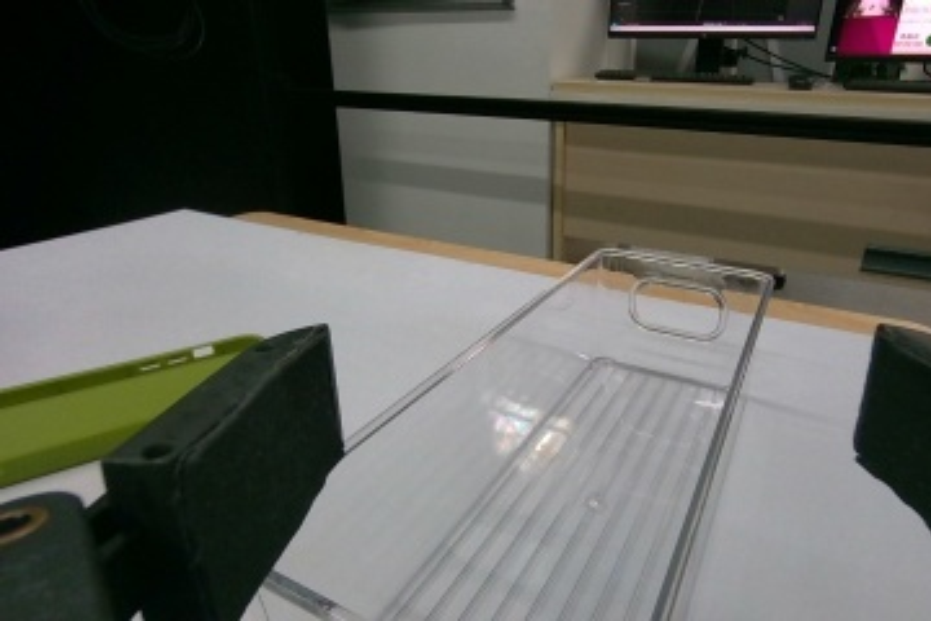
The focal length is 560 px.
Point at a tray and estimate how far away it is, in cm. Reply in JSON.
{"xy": [508, 508], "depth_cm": 23.5}
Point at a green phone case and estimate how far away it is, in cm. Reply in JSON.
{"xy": [71, 415], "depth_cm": 28.5}
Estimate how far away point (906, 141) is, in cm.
92.7
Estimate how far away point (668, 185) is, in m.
1.46
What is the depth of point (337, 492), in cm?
16.4
